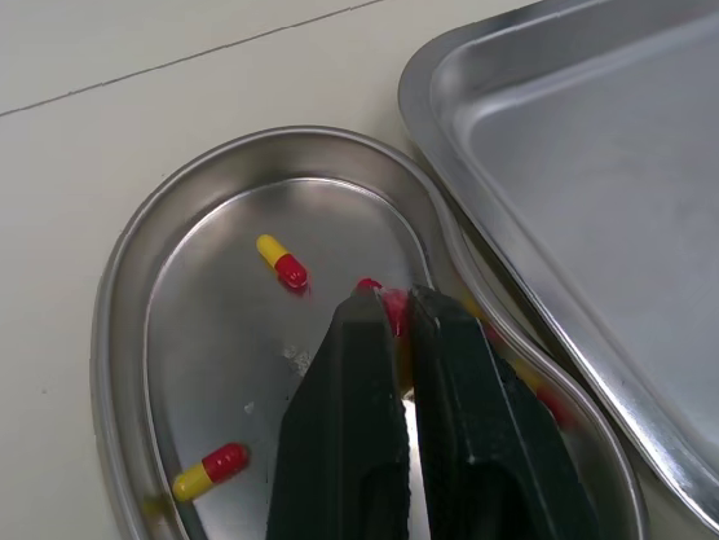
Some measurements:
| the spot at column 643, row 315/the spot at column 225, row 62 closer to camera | spot at column 643, row 315 |
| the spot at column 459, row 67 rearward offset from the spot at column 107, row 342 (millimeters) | 56 |
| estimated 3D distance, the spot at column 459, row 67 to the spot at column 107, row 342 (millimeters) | 154 |
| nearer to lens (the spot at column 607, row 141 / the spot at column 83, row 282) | spot at column 83, row 282 |
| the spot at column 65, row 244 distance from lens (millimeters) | 171 |
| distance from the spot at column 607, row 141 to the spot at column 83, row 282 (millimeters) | 201 |
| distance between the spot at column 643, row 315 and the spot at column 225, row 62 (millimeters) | 191 |
